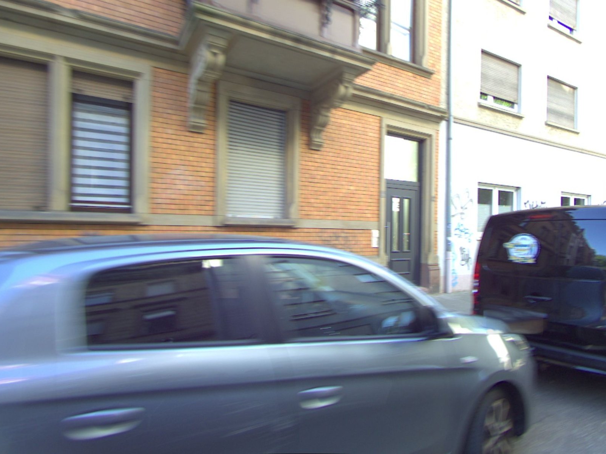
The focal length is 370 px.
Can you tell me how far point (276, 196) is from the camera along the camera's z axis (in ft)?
21.8

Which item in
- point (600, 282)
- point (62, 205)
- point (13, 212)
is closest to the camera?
point (600, 282)

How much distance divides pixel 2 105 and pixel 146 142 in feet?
5.48

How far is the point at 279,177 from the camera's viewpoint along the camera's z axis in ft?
21.8

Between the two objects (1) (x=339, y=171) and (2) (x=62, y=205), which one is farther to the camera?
(1) (x=339, y=171)

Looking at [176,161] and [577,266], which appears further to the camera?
[176,161]

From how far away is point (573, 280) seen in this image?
3403 mm

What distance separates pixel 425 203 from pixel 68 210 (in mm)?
6682

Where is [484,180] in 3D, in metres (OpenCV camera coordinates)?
(4.58, -1.13, 9.34)

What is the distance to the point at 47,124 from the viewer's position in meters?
4.84

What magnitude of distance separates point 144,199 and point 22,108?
1.79 meters

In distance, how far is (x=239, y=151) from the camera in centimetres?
622

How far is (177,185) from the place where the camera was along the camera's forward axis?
5609mm

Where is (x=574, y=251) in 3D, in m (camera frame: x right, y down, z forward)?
(2.47, 0.21, 3.35)

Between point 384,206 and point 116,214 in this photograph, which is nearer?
point 116,214

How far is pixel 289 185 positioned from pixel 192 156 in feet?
5.59

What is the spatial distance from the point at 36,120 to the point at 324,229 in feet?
15.0

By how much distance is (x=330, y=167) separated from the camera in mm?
6925

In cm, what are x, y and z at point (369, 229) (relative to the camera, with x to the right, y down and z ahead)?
(136, 4, 754)

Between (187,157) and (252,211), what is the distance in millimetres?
1376

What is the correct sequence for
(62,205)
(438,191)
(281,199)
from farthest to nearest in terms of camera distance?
(438,191), (281,199), (62,205)

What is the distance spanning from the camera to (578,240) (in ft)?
11.0

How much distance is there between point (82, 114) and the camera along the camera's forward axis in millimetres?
5367
